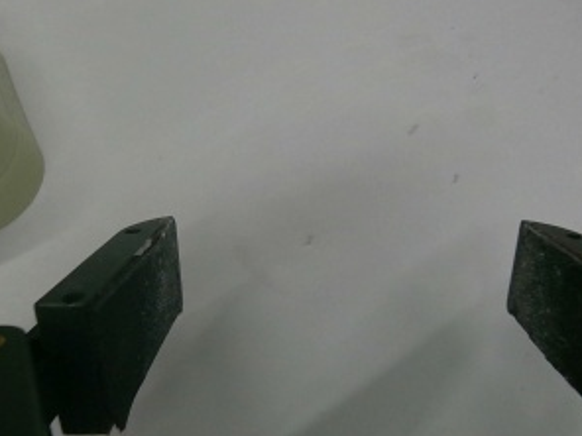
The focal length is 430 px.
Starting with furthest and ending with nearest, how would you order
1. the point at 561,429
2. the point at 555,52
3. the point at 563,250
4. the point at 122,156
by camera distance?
the point at 555,52
the point at 122,156
the point at 561,429
the point at 563,250

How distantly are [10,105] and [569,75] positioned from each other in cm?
19.0

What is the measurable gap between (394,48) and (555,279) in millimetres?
112

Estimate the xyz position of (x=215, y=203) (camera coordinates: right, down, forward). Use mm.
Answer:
(-22, -4, 128)

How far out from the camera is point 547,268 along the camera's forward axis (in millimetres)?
79

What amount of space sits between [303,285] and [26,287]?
0.245 feet

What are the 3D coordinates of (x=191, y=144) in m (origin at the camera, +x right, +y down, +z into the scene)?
(-0.032, -0.024, 0.138)

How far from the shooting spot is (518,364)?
0.107 metres

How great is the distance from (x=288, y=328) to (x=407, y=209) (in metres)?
0.051

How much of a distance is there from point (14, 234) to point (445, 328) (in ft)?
0.402

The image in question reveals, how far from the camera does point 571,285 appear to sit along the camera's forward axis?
0.073 meters

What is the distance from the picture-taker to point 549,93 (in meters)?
0.150

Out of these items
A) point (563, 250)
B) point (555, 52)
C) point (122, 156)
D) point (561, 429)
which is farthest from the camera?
point (555, 52)

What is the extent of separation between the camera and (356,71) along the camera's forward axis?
15.3cm

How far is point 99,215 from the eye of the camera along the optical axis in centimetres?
12.6

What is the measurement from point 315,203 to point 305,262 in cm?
1.9

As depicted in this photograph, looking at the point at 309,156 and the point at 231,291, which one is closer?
the point at 231,291

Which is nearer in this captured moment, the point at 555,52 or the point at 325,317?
the point at 325,317

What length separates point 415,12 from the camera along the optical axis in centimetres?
16.8

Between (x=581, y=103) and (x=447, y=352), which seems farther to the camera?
(x=581, y=103)

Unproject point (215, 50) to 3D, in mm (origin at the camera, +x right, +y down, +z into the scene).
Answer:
(-28, -62, 157)

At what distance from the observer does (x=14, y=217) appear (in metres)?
0.124

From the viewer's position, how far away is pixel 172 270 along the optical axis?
90 mm
